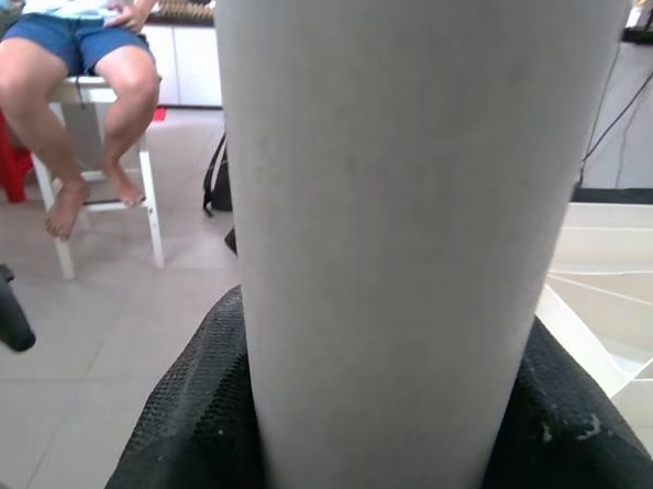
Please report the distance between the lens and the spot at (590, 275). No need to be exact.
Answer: 314 millimetres
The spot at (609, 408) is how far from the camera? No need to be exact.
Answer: 59 millimetres
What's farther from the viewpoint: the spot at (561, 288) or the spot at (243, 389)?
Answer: the spot at (561, 288)
